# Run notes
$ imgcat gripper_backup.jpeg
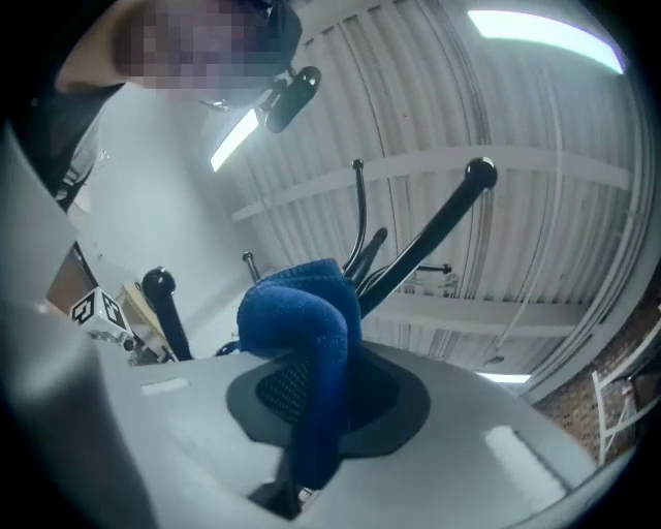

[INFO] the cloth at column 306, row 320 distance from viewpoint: 9 cm.
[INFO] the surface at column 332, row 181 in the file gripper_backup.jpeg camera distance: 136 cm.
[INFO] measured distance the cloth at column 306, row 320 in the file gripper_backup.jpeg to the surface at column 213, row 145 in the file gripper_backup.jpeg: 356 cm.
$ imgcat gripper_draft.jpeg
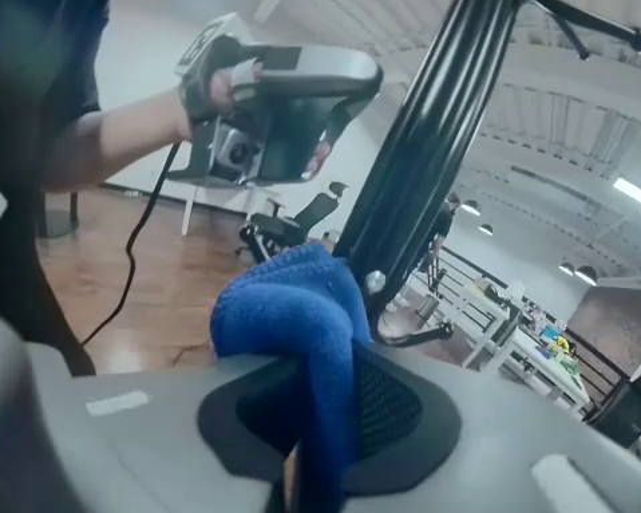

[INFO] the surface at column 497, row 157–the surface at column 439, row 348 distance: 357 cm.
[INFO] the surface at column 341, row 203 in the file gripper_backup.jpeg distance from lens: 173 cm.
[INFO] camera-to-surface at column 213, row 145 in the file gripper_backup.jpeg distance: 201 cm.
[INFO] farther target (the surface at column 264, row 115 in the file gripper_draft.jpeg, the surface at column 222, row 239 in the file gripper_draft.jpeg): The surface at column 222, row 239 in the file gripper_draft.jpeg.
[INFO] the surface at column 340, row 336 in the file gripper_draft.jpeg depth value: 9 cm.
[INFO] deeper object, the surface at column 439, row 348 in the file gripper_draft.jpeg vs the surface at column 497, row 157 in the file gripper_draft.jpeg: The surface at column 497, row 157 in the file gripper_draft.jpeg.
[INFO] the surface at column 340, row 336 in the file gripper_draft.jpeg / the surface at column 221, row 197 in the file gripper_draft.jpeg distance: 362 cm.
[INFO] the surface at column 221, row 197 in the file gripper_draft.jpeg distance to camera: 314 cm.
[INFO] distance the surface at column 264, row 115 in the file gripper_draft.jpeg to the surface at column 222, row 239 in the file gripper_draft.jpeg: 273 cm.
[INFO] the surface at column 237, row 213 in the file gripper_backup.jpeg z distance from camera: 224 cm.
